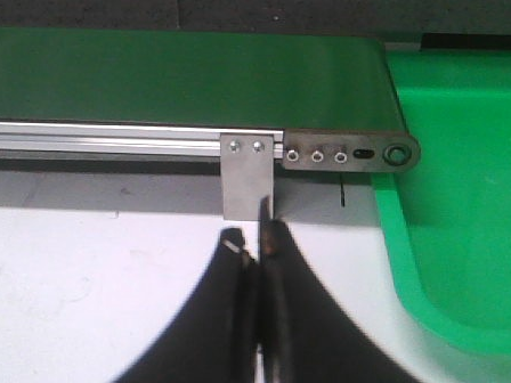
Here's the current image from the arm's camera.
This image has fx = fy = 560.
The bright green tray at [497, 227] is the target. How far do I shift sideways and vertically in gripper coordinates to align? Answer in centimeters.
15.7 cm right and 12.4 cm down.
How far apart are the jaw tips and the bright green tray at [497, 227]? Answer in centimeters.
Approximately 29.5 cm.
